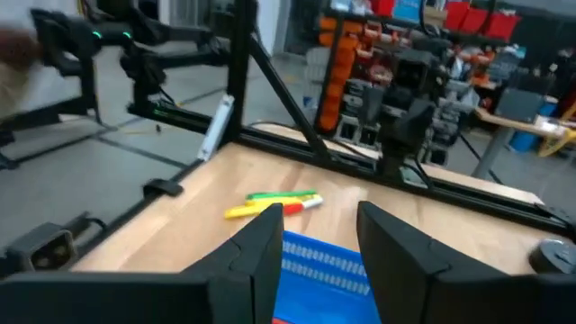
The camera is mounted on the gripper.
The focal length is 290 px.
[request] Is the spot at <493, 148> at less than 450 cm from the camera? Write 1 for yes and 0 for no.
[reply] 1
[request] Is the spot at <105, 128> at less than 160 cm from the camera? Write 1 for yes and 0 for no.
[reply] 0
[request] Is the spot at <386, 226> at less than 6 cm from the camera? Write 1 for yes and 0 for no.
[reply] 0
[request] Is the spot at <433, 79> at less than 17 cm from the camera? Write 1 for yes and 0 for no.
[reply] 0
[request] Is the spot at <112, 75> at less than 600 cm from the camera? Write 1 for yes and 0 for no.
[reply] 1
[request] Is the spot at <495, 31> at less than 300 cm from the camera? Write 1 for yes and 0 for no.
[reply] 1
